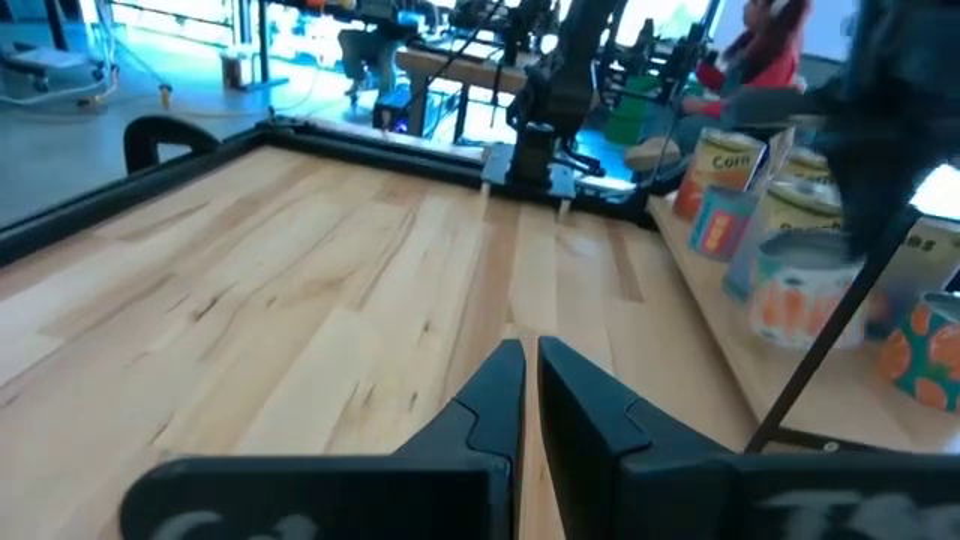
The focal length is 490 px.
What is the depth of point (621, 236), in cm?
61.6
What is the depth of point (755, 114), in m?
0.29
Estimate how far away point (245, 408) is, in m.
0.28
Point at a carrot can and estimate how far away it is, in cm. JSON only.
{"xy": [807, 270], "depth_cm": 33.5}
